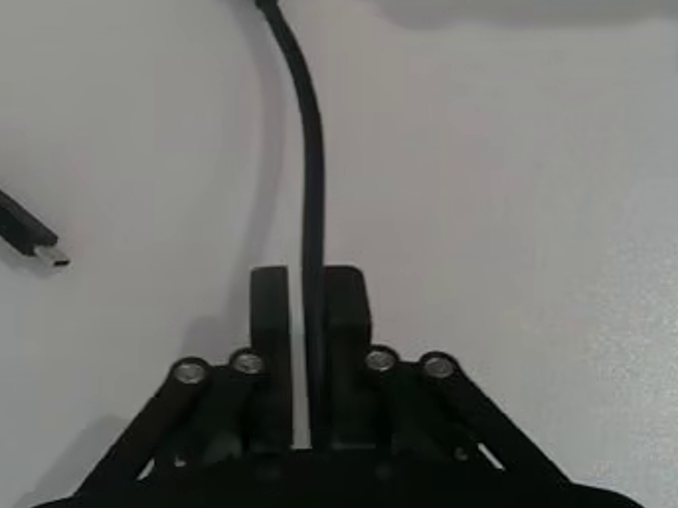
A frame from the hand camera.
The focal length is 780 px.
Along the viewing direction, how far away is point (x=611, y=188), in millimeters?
199 mm
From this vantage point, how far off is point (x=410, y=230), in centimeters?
19.0 cm
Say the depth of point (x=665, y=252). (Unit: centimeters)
19.4 cm
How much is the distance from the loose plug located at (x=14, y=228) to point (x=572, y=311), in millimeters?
129 mm
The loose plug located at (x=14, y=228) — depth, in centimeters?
17.0 cm
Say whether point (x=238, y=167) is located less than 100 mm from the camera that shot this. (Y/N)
N
